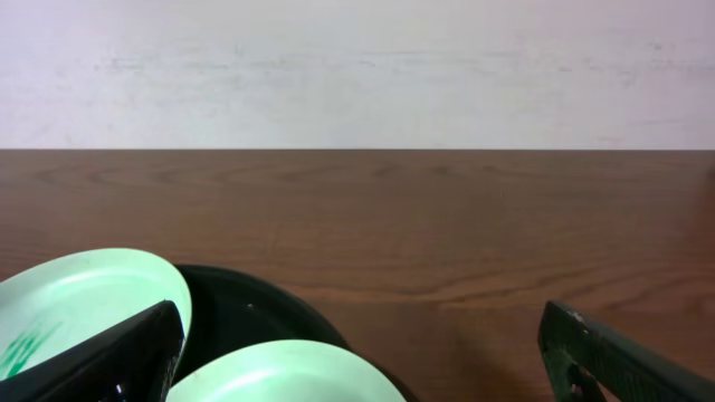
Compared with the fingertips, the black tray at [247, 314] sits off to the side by 9 centimeters to the left.
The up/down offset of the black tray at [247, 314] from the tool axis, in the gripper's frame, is 15 centimeters down.
